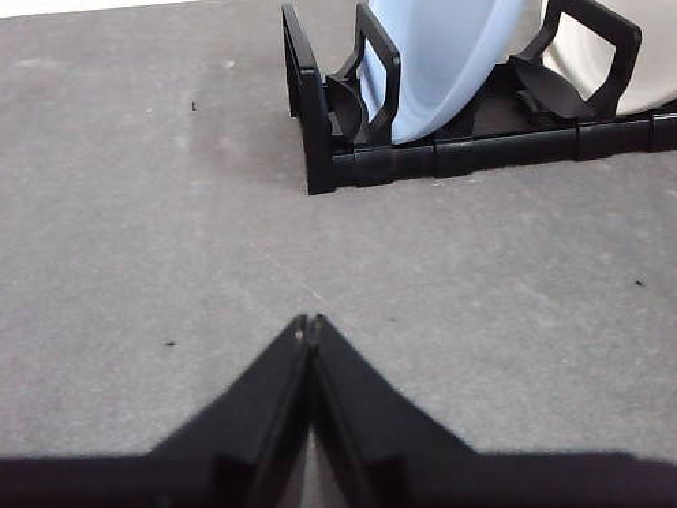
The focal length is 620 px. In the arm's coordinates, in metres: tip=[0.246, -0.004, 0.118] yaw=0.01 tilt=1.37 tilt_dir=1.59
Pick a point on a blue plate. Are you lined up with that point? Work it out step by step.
Blue plate: pixel (463, 4)
Going straight down, the gripper lands: below the image
Offset right in the image ≈ 0.090 m
Offset up in the image ≈ 0.291 m
Image right, in the arm's axes = (cos(yaw), sin(yaw)) = (cos(0.01), sin(0.01)) = (1.000, 0.010)
Image up, in the arm's axes = (-sin(yaw), cos(yaw)) = (-0.010, 1.000)
Move = offset right × image right + offset up × image up = 0.090 × (1.000, 0.010) + 0.291 × (-0.010, 1.000) = (0.087, 0.292) m
Target = tip + move = (0.246, -0.004) + (0.087, 0.292) = (0.333, 0.288) m
Distance to move = √(0.087² + 0.292²) = 0.305 m
Lined up (within 0.02 m)? 0.305 ≥ 0.02, so no
